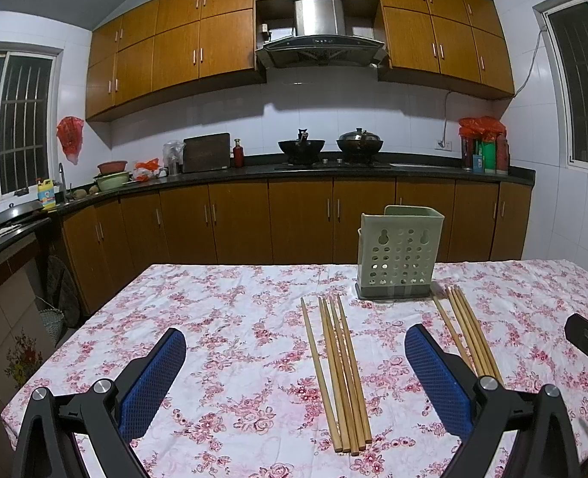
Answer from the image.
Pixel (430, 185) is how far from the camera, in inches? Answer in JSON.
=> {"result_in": 57.3}
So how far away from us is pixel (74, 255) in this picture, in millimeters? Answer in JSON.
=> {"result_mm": 1185}
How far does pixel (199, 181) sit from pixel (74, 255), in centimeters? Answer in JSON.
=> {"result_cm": 93.5}
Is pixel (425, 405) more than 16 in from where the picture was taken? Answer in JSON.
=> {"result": false}
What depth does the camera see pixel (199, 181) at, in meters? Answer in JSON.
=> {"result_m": 1.570}
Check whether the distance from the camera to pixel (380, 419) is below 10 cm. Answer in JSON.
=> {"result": false}
